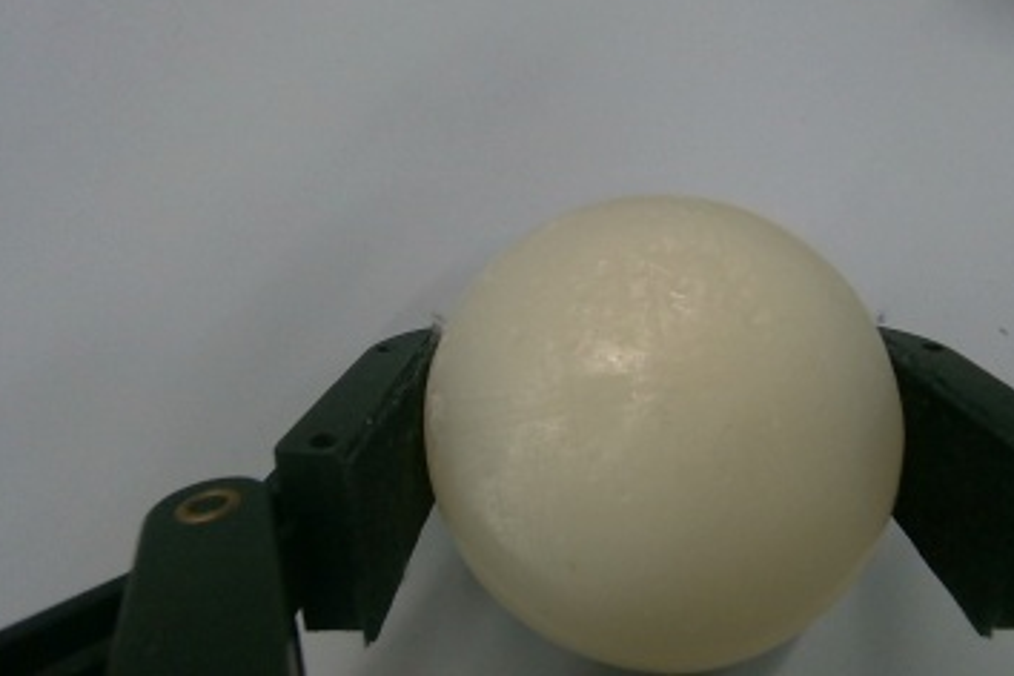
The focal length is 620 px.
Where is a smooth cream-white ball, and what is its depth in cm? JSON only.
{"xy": [665, 425], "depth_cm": 7.1}
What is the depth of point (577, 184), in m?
0.134
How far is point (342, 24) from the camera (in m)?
0.152
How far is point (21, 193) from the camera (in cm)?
13.8
